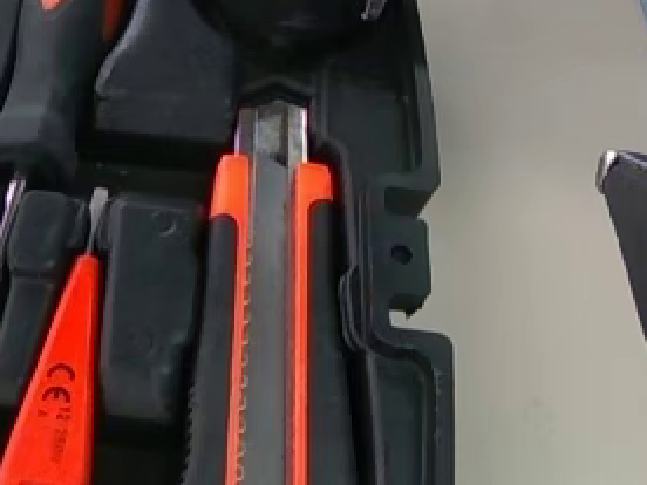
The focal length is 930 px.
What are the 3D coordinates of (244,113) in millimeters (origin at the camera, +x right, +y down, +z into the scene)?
(-20, -33, 231)

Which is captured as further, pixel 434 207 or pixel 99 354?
pixel 434 207

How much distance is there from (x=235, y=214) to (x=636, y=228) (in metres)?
0.122

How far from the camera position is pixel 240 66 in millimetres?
237

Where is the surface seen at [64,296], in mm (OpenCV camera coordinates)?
(-56, 12, 197)

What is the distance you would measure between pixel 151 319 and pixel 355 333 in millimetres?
44

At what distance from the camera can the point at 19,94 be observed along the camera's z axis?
8.45 inches

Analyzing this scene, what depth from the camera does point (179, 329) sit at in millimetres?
196

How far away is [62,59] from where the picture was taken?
0.723 feet

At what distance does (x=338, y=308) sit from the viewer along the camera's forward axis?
0.686 ft

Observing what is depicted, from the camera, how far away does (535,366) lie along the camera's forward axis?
234mm

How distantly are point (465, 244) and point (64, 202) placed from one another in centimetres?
10.5

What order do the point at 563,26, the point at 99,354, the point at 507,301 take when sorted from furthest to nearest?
the point at 563,26
the point at 507,301
the point at 99,354

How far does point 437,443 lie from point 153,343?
6.0 cm

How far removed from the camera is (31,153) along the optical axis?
20.7 centimetres

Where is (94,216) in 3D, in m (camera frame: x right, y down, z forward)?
(-0.053, -0.006, 0.210)

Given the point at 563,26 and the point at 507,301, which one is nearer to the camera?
the point at 507,301

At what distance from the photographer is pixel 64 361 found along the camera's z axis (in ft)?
0.622

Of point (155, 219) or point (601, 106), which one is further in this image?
point (601, 106)

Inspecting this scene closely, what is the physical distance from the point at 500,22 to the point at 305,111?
0.286 ft

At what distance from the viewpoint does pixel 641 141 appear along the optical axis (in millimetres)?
273

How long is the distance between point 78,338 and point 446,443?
7.7cm

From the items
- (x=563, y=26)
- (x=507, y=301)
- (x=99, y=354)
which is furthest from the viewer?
(x=563, y=26)
